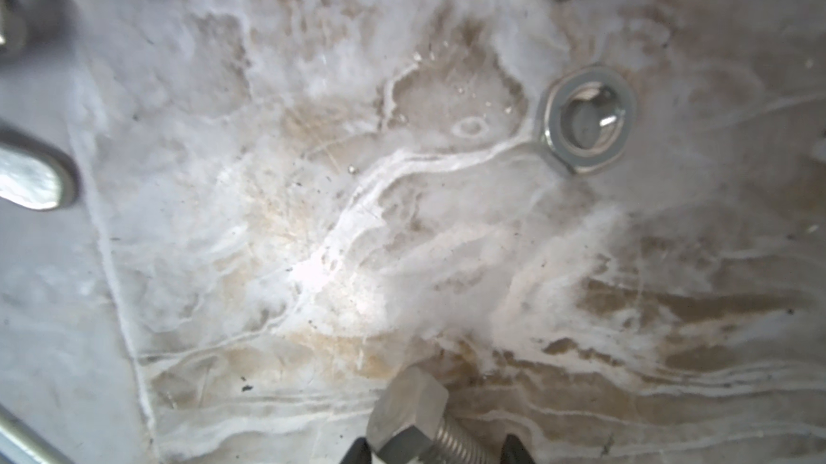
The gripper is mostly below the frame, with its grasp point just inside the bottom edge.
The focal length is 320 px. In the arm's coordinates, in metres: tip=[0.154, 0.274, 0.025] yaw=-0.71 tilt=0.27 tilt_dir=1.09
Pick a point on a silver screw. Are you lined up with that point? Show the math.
Silver screw: at (413, 430)
Where the gripper would land: (439, 453)
Gap right in the image ≈ -0.005 m
Gap up in the image ≈ 0.017 m
Image right, in the arm's axes = (cos(yaw), sin(yaw)) = (cos(-0.71), sin(-0.71)) = (0.758, -0.652)
Image up, in the arm's axes = (-sin(yaw), cos(yaw)) = (0.652, 0.758)
Move = gap right · image right + gap up · image up = -0.005 · (0.758, -0.652) + 0.017 · (0.652, 0.758) = (0.007, 0.016) m
New position = tip + move = (0.154, 0.274) + (0.007, 0.016) = (0.161, 0.290) m
Distance to move = √(0.007² + 0.016²) = 0.017 m
Lined up (within 0.02 m)? 0.017 < 0.02, so yes
